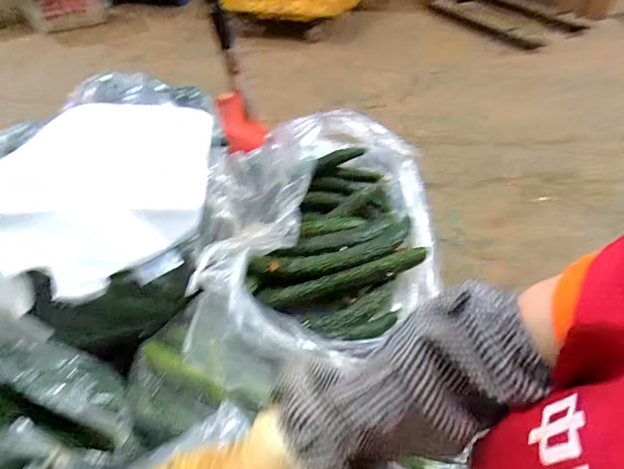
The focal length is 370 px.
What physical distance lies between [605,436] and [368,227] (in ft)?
1.608

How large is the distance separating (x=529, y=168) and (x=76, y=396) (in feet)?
7.054

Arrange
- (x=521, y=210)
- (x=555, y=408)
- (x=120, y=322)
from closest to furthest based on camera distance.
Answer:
(x=555, y=408) < (x=120, y=322) < (x=521, y=210)

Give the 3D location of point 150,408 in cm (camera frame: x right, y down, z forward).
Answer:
(-22.8, 24.6, 52.2)

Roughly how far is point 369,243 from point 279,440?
397 millimetres

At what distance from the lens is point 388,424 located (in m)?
0.286

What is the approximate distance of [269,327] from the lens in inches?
18.12

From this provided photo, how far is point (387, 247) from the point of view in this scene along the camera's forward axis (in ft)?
2.071

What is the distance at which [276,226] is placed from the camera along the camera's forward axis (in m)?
0.589

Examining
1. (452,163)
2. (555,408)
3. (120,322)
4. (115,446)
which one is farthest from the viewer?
(452,163)

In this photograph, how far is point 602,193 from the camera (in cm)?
178.3

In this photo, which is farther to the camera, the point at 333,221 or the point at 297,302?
the point at 333,221

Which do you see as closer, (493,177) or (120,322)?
(120,322)

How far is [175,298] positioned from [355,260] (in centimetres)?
30.3

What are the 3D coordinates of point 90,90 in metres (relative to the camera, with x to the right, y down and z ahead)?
(-0.430, -0.279, 0.717)

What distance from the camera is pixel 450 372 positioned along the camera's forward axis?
285mm

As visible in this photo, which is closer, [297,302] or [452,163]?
[297,302]

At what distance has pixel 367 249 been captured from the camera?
626 millimetres

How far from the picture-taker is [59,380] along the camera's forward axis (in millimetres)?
515

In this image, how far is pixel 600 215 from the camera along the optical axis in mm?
1713

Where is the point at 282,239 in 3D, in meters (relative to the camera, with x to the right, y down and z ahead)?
(-0.048, 0.008, 0.600)

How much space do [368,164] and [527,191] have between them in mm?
1445

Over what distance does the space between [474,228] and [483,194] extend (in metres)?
0.261
